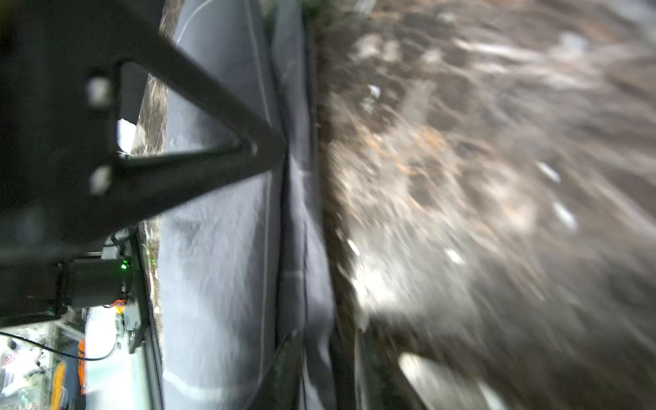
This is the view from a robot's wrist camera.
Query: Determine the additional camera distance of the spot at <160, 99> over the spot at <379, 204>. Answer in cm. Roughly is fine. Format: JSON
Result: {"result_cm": 31}
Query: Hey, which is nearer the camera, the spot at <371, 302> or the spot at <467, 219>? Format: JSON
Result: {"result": "spot at <467, 219>"}
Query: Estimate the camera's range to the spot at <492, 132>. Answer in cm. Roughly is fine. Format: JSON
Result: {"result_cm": 8}
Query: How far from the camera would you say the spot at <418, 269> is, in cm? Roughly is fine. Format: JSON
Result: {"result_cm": 9}
